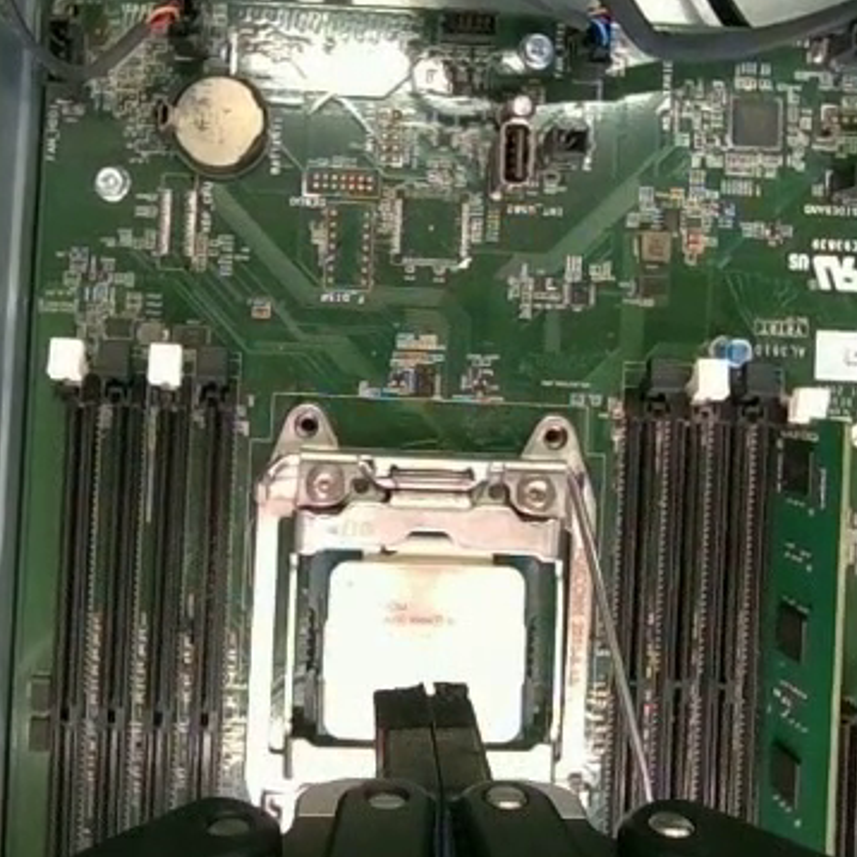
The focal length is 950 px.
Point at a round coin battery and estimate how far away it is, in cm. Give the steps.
Position in the image: (214, 123)
Opposite edges: (184, 87), (257, 160)
Size in pixels = √((257 - 184)² + (160 - 87)²) = 103 px
Real size ≈ 2.3 cm
Depth = focal length × real size / size in pixels = 950 × 2.3 / 103 = 21.2 cm
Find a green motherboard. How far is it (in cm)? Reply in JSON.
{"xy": [400, 223], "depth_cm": 21.5}
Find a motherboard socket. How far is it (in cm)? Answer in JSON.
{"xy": [422, 487], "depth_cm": 20.8}
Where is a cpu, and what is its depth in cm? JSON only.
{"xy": [424, 645], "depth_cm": 20.4}
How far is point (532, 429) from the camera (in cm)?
21.5
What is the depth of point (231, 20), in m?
0.215
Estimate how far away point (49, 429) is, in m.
0.210
